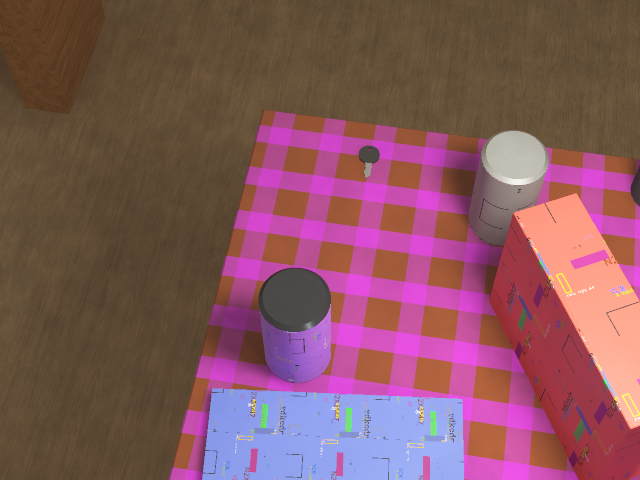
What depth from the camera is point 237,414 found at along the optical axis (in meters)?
1.000

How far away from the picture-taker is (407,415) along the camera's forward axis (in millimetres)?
998

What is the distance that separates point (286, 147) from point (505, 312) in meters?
0.318

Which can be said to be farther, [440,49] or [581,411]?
[440,49]

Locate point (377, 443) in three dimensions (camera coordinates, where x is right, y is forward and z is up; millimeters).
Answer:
(54, 984, -192)

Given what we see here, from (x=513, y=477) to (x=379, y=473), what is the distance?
12.6 centimetres

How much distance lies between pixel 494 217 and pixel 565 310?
7.93 inches

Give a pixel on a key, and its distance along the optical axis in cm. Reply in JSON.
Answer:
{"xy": [368, 158], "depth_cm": 116.4}

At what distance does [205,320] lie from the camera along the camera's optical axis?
2089 millimetres

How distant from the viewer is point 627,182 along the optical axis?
1148 millimetres

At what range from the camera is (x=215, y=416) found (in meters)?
0.999

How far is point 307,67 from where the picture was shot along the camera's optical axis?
2.429 metres

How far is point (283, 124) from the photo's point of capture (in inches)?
47.00

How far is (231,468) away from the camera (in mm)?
972

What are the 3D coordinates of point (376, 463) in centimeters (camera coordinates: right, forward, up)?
(5.3, 97.4, -20.9)

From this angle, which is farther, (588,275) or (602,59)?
(602,59)

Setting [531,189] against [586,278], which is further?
[531,189]

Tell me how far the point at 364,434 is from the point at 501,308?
7.43 inches
